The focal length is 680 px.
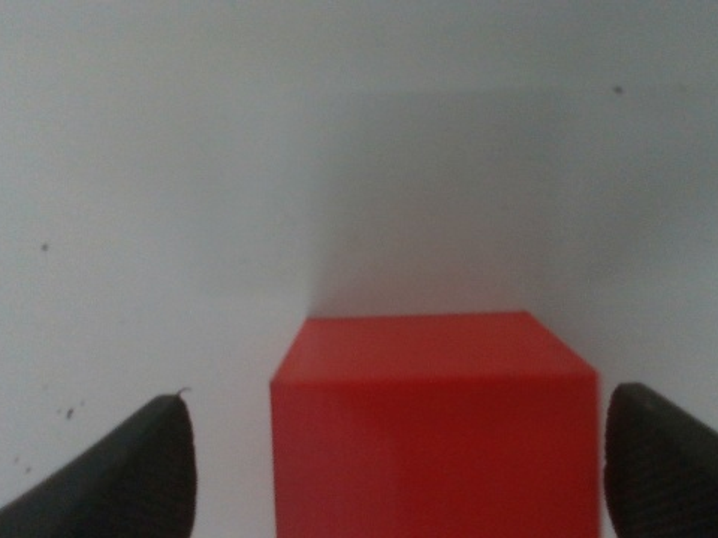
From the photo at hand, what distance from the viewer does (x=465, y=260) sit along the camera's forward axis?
153 millimetres

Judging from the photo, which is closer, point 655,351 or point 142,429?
point 142,429

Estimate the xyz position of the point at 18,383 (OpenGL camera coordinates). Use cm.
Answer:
(-7.9, -2.7, -16.0)

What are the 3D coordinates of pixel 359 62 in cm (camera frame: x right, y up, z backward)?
(0.0, 4.5, -14.9)

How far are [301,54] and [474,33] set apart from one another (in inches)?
1.50

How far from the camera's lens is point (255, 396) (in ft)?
0.52

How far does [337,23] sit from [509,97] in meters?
0.04

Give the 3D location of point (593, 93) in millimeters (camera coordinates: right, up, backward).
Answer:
(52, 39, -150)

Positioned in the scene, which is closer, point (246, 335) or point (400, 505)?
point (400, 505)

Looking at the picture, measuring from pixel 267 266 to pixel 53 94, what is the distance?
0.196 feet

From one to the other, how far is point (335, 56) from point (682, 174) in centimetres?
8.2

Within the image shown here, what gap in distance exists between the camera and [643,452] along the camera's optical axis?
0.10 m

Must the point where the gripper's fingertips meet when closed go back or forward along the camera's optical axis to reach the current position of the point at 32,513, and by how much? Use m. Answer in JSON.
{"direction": "back", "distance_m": 0.037}

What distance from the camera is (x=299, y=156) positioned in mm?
151

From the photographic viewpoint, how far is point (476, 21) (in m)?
0.15

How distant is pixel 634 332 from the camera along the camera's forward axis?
0.510 feet

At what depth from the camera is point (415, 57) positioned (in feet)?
0.49

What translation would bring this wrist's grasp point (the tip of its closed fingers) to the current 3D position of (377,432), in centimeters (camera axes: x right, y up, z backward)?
(-0.5, 0.4, 1.5)

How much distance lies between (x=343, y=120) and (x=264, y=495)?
0.09 m

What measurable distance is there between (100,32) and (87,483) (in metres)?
0.10

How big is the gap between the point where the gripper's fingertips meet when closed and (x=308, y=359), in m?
0.02

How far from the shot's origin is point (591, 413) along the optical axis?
11.5 cm

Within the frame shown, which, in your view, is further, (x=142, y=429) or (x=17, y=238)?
(x=17, y=238)

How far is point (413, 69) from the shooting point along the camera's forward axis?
0.15 metres

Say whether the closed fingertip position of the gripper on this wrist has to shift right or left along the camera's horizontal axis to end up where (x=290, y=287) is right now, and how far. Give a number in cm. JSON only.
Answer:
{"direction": "left", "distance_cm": 2.3}
